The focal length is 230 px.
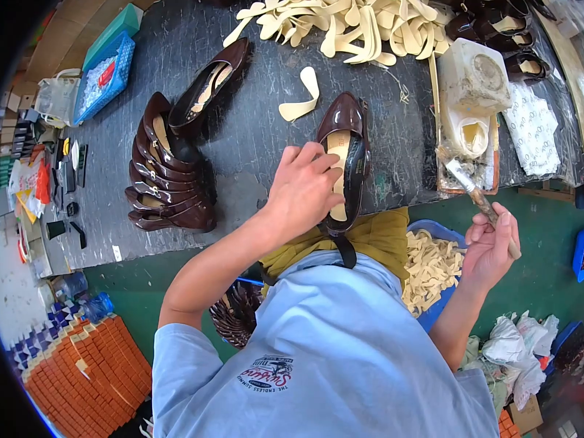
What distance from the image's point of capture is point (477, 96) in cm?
20.6

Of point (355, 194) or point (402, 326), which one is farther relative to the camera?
point (355, 194)

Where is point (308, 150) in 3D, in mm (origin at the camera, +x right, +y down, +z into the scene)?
(21, -94, 300)

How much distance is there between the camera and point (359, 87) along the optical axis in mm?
349

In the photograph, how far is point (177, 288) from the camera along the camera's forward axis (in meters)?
0.30

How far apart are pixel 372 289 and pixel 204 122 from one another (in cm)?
47.2

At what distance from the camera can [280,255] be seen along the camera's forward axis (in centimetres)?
52.5

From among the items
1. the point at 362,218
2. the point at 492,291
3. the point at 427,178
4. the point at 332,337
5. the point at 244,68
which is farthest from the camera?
the point at 492,291

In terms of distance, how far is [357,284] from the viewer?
0.37 metres

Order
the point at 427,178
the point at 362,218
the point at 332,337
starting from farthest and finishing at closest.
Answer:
the point at 362,218 → the point at 427,178 → the point at 332,337

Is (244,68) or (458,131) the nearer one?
(458,131)

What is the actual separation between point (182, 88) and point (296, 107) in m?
0.30

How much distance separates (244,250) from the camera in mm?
285

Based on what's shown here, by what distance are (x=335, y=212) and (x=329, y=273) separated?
0.369ft

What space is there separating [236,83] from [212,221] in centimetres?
29.3

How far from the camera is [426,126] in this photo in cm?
33.3

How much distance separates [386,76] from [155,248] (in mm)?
670

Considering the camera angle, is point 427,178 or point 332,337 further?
point 427,178

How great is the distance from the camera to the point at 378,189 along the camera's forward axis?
37.8 centimetres

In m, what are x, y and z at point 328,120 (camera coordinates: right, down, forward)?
(0.059, -0.170, 0.356)

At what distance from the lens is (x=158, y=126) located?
1.342 ft

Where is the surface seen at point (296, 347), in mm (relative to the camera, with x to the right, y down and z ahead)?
(1, 177, 275)

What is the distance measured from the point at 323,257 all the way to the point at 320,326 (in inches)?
7.06
